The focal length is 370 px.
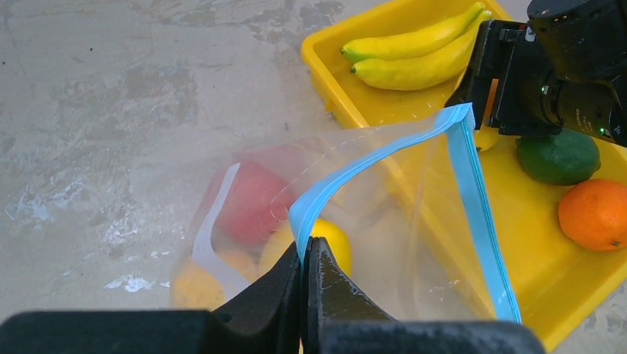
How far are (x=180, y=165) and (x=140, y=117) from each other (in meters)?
0.070

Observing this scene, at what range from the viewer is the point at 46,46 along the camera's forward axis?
413mm

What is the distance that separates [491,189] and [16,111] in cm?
51.2

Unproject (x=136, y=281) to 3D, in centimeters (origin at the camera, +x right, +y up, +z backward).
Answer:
(-16.3, -9.7, -34.4)

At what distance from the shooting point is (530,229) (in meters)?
0.401

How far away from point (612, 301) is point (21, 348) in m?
0.517

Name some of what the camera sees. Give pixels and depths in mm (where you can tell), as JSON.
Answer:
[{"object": "zipper", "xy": [480, 205]}, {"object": "zip-top bag", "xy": [373, 222], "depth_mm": 387}]

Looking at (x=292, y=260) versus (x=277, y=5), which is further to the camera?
(x=277, y=5)

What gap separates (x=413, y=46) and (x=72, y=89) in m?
0.373

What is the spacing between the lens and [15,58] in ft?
1.327

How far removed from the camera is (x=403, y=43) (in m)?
0.415

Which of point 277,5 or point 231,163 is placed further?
point 277,5

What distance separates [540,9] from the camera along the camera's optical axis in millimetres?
229

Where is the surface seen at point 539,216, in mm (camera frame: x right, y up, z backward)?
(260, -45, -408)

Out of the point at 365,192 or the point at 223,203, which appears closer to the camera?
the point at 223,203

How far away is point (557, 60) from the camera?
238mm

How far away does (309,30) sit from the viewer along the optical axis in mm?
461

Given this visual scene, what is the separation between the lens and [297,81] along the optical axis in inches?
17.10
